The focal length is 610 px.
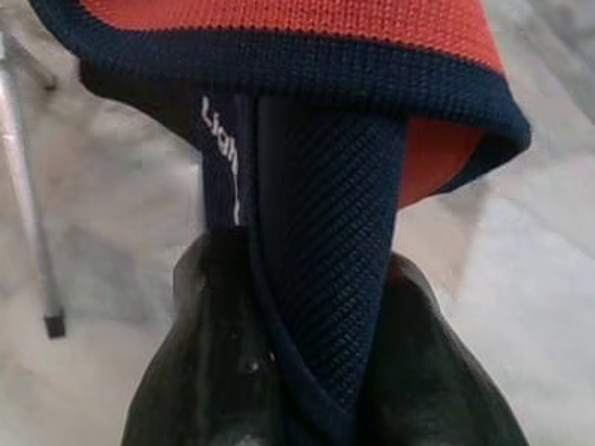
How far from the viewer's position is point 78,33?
7.4cm

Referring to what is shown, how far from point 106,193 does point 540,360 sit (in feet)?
2.229

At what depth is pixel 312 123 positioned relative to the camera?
62mm

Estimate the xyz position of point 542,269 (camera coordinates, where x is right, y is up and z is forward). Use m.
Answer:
(0.380, -0.071, 0.983)

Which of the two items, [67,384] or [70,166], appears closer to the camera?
[67,384]

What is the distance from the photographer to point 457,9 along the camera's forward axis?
0.205ft

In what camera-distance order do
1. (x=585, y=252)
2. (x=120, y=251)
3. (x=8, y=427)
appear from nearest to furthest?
(x=8, y=427) < (x=120, y=251) < (x=585, y=252)

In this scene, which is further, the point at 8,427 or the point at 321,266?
the point at 8,427

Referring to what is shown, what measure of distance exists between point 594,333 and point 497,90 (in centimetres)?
98.8

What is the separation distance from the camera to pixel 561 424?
34.05 inches

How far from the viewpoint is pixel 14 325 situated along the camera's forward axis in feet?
2.576

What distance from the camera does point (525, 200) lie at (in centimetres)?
105.0

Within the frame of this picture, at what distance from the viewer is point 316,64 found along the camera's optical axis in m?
0.058

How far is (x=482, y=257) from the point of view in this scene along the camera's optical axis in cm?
97.5

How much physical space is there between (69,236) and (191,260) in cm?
84.2

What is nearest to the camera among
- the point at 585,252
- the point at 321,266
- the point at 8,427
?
the point at 321,266

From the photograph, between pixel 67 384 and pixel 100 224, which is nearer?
pixel 67 384

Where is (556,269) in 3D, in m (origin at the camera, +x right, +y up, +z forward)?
(0.404, -0.071, 0.988)

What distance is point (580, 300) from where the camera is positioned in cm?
96.7

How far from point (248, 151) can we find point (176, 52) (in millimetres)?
13

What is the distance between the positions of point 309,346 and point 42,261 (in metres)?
0.757

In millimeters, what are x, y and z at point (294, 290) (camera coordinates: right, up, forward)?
(0, -7, 64)
